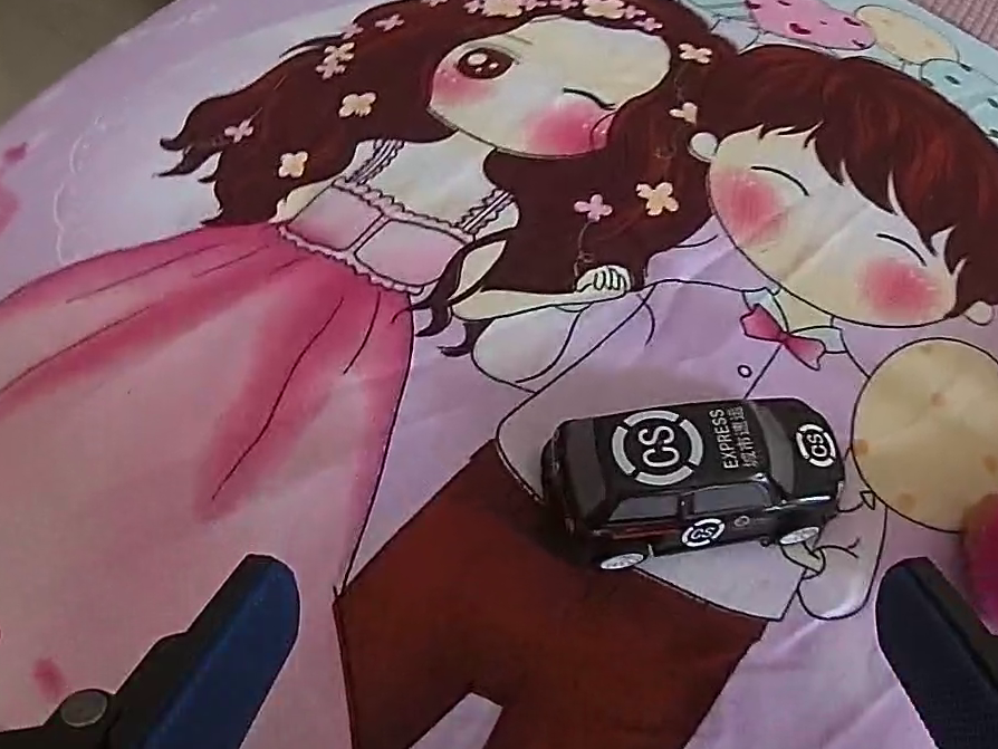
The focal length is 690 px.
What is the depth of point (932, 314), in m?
0.20
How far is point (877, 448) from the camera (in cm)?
17.7
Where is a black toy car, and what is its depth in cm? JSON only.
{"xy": [693, 482], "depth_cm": 14.0}
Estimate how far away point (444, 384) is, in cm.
17.3
